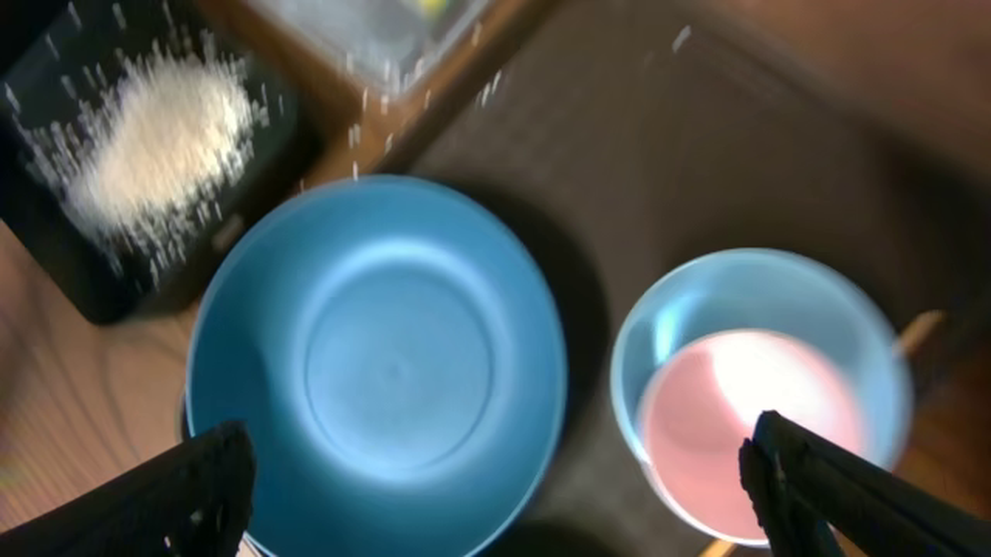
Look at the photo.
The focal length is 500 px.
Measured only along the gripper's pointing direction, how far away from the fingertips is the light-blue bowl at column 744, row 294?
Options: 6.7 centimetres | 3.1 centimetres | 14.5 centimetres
14.5 centimetres
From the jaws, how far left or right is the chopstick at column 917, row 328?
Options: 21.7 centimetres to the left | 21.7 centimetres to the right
21.7 centimetres to the right
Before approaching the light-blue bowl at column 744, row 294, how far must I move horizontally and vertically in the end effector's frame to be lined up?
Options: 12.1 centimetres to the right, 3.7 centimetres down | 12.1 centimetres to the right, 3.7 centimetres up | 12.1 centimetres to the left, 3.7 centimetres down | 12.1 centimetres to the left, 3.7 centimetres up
12.1 centimetres to the right, 3.7 centimetres down
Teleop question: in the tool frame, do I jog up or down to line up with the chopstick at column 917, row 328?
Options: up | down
down
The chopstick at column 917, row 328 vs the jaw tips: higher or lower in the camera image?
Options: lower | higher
higher
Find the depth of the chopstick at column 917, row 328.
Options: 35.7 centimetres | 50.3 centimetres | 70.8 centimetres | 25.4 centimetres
25.4 centimetres
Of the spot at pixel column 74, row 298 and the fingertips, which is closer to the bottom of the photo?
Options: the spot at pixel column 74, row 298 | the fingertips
the fingertips
